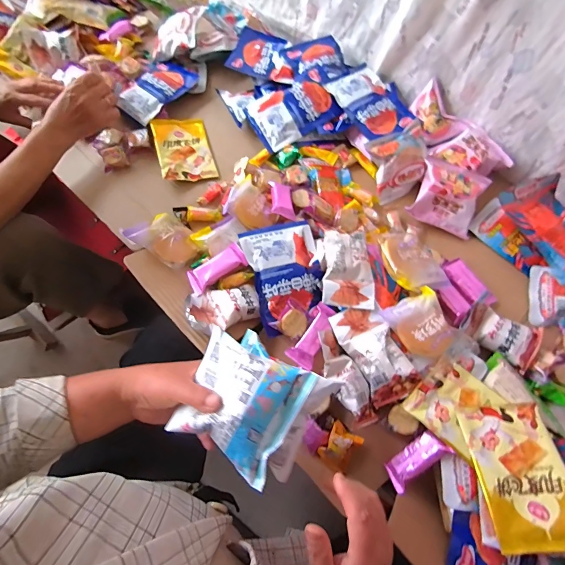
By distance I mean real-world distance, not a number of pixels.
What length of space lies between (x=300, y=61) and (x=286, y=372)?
0.64 m

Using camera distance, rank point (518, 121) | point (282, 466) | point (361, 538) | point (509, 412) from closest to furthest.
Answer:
point (361, 538)
point (282, 466)
point (509, 412)
point (518, 121)

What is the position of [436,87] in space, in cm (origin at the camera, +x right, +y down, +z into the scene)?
(27.6, -35.0, 64.9)

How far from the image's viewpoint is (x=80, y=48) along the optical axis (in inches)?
28.82

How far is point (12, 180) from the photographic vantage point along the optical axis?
568mm

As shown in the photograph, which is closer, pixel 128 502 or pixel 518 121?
pixel 128 502

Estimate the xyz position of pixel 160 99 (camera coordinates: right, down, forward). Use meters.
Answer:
(-0.245, -0.362, 0.695)

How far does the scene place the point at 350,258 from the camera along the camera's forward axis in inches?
20.44

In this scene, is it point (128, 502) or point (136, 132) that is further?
point (136, 132)

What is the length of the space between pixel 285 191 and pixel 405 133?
0.24 metres

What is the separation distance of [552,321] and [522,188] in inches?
8.76

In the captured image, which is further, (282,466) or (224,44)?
(224,44)

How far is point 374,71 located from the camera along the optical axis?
720 millimetres

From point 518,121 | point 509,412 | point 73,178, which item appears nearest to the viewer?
point 509,412

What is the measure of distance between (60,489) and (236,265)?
0.36 meters

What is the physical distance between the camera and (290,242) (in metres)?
0.55

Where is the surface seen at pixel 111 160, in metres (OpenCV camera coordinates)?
(-0.324, -0.228, 0.651)

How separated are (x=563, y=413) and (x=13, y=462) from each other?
666 millimetres

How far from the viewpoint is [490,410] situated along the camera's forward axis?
454 millimetres

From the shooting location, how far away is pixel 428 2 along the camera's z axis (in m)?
0.58

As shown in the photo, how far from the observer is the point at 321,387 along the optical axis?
372 millimetres

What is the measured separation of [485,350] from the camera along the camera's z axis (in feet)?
1.71

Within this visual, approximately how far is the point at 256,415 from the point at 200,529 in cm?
10.2
